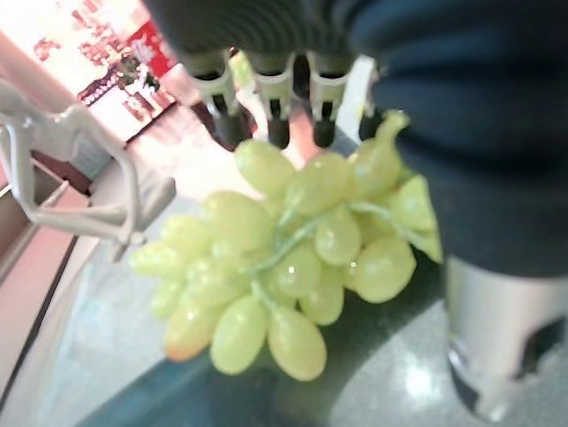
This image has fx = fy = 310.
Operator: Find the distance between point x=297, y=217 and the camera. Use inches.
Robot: 5.7 in
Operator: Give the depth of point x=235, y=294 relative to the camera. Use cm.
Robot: 15.3 cm
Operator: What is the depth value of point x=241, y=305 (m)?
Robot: 0.147 m
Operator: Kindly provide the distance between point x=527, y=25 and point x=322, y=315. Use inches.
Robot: 5.2 in
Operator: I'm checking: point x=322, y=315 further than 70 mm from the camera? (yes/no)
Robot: yes
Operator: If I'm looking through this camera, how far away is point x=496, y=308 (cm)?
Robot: 6.1 cm
